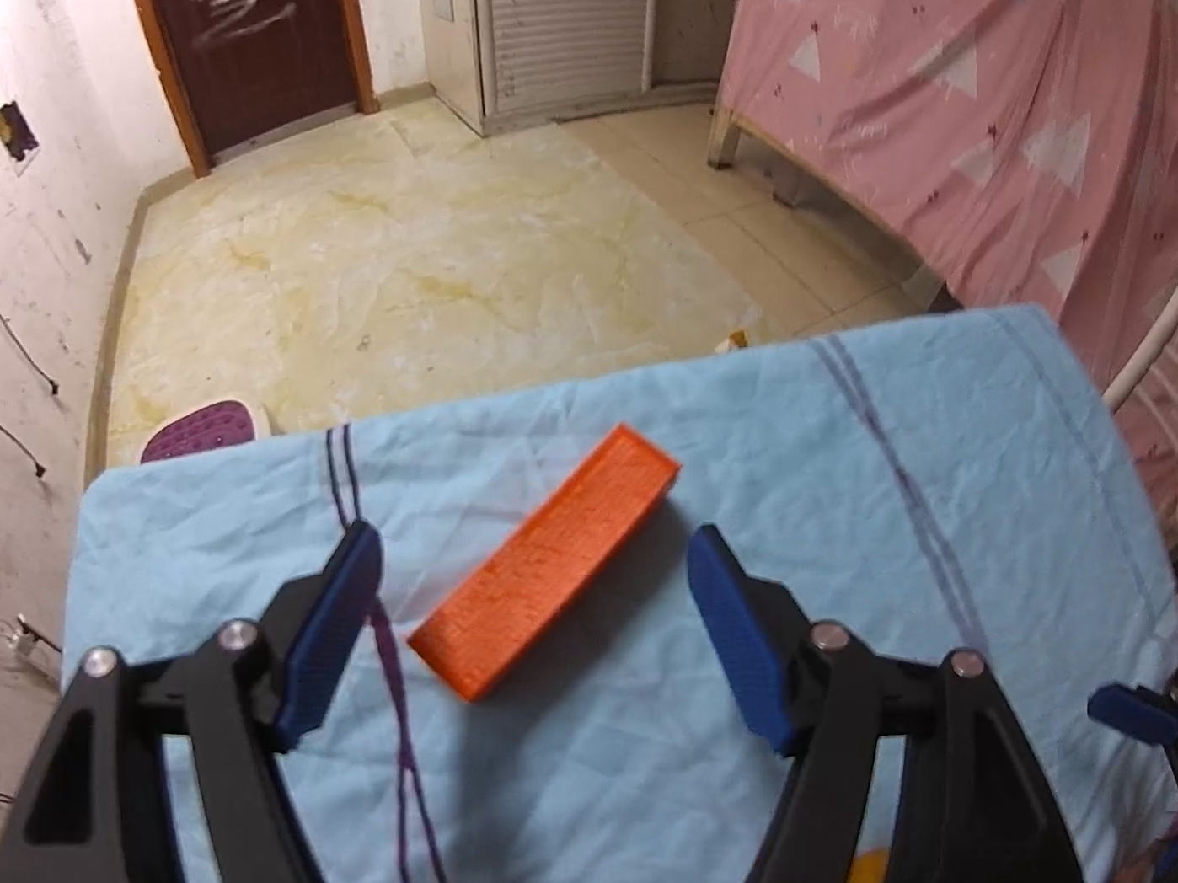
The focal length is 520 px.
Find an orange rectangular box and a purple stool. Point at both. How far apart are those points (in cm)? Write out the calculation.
Orange rectangular box: pixel (552, 559), depth ≈ 13.4 cm
Purple stool: pixel (207, 426), depth ≈ 103.4 cm
Difference across the image ≈ 75.9 cm
Depth difference = 103.4 - 13.4 = 90.0 cm
Distance = √(difference across the image² + depth difference²) = √(75.9² + 90.0²) = 117.7 cm
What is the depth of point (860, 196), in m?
1.181
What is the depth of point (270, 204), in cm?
163.4
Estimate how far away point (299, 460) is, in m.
0.177
